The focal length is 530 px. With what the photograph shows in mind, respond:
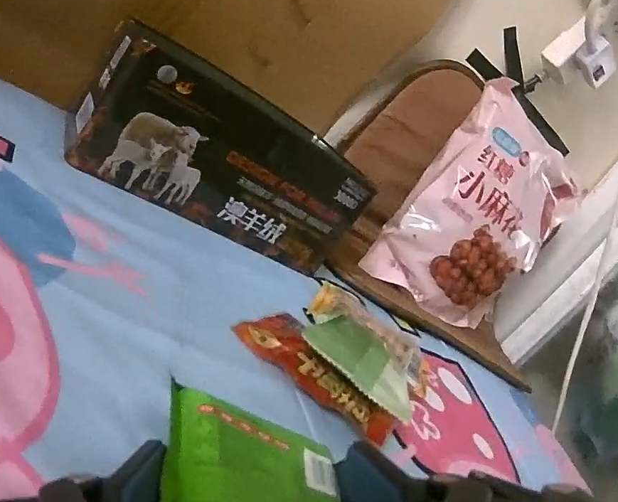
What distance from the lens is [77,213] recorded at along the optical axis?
237mm

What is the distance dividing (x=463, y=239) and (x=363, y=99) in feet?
0.533

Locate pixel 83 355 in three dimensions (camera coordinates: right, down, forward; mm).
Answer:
(-76, 34, 166)

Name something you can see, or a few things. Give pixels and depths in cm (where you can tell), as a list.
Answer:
- red packet (325,379): 24.4 cm
- brown seat (417,126): 50.8 cm
- pale green packet (360,358): 24.6 cm
- big pink snack bag (474,212): 48.1 cm
- bright green snack packet (247,482): 14.1 cm
- orange nut packet (336,304)

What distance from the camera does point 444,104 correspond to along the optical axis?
505mm

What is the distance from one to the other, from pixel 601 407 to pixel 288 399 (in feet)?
1.937

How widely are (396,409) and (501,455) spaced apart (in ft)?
0.597

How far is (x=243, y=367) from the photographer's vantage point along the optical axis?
22.7 centimetres

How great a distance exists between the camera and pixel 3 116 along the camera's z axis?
267 mm

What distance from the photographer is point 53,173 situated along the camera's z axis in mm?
253

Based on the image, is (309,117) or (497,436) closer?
(497,436)

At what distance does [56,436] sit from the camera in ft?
0.431

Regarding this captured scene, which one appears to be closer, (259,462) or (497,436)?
(259,462)

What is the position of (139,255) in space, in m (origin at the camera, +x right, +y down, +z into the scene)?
(-0.080, 0.001, 0.245)

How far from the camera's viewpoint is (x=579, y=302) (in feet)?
2.287

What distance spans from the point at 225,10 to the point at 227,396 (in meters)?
0.316

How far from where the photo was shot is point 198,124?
0.294 meters
